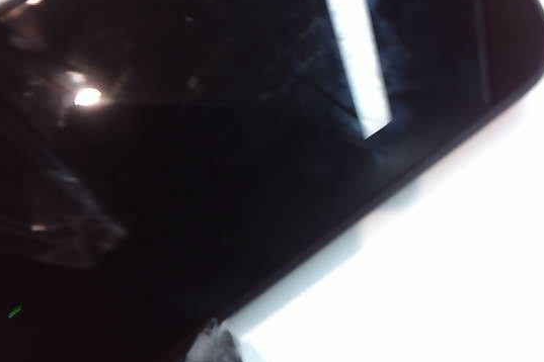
Looking at the wrist feed, should the fingers be moved up or down to point at the black phone?
up

Should the end effector go left or right so it's aligned with the black phone?
left

How far in the gripper's pointing direction does the black phone lie beyond the fingertips?
2.2cm

